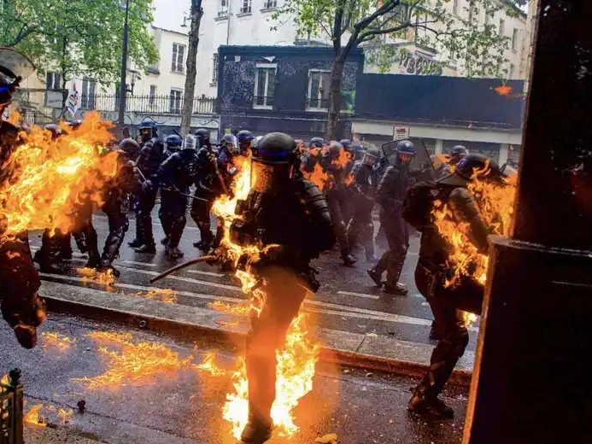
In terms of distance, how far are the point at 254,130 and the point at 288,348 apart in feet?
88.3

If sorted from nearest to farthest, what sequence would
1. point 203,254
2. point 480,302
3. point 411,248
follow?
point 480,302
point 203,254
point 411,248

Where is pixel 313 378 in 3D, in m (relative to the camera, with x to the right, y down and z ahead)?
(0.15, 1.40, 5.10)

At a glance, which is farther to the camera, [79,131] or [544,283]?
[79,131]

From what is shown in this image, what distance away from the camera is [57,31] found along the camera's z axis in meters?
27.3

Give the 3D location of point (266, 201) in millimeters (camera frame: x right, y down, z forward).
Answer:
(-203, -137, 3890)

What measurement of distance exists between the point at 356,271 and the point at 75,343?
5.74 metres

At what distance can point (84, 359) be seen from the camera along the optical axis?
5.31 metres

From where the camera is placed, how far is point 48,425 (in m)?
4.00

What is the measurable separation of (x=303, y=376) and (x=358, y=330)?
2.04 m

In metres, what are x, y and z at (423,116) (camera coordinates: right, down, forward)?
(5.98, -4.95, 26.67)

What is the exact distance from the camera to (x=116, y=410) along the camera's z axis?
4.36 meters

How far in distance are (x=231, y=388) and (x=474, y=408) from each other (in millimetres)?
2986

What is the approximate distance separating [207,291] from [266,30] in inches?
1160

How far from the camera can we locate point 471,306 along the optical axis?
10.1 ft

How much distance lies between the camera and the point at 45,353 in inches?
213

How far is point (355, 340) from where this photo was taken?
5836mm

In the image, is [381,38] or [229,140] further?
[381,38]

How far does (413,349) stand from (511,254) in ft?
12.6

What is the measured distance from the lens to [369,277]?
392 inches

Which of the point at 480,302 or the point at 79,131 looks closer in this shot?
the point at 480,302

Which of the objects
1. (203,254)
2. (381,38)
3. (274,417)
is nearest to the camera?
(274,417)

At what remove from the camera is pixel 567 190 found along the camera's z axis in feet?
6.49
